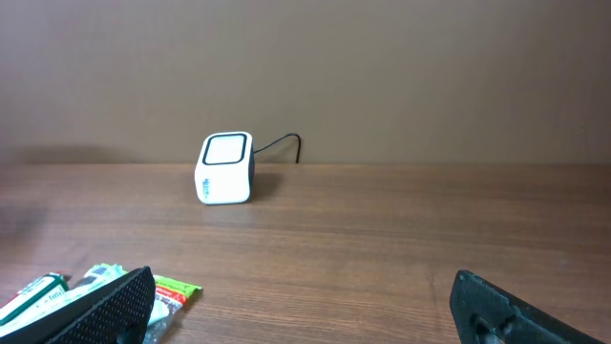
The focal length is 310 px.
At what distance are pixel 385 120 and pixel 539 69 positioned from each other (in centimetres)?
25.5

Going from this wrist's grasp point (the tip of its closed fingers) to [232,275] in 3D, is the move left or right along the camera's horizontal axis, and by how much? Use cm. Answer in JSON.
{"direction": "left", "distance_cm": 8.2}

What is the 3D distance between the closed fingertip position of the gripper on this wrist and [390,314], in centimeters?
24.5

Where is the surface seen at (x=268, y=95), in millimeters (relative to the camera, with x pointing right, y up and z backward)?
(-65, 145, -596)

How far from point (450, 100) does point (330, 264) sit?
14.55 inches

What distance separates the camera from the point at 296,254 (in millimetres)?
389

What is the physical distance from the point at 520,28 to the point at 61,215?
80.8 cm

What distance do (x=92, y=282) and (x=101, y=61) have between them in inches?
18.81

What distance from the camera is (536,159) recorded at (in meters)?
0.56

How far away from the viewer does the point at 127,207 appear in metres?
0.53

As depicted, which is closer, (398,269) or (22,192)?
(398,269)

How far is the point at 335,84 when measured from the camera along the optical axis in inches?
22.25

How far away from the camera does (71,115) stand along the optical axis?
2.288ft

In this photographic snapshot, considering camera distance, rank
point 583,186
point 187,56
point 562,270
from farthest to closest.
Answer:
1. point 187,56
2. point 583,186
3. point 562,270

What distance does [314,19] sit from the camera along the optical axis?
1.713 ft

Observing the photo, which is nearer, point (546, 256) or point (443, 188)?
point (546, 256)

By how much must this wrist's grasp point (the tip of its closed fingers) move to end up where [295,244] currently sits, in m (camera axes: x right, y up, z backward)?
(-0.009, -0.061, -0.312)

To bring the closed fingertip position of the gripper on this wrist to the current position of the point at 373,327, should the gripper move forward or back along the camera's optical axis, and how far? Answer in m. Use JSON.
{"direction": "forward", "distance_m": 0.194}

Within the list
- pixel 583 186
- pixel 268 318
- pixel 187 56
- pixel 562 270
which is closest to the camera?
pixel 268 318

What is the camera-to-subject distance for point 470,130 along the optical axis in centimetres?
56.1

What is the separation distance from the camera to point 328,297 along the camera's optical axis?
0.32 m

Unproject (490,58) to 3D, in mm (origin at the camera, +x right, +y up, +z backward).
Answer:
(307, 183, -503)

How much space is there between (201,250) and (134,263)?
0.09 m

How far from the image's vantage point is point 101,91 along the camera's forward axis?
2.152 feet

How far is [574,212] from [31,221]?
83.4 cm

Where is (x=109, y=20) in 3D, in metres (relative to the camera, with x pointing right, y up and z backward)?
(-0.369, 0.286, -0.584)

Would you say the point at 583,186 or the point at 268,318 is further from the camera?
the point at 583,186
